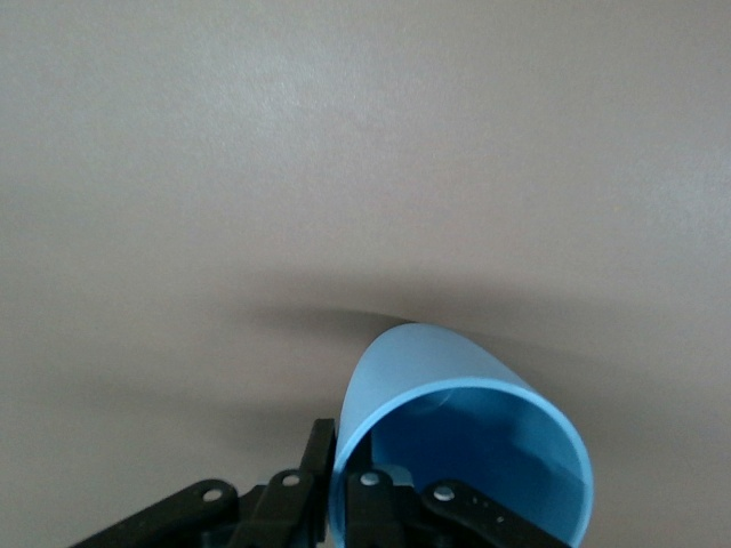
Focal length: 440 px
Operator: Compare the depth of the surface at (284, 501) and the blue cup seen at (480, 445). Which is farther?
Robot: the blue cup seen at (480, 445)
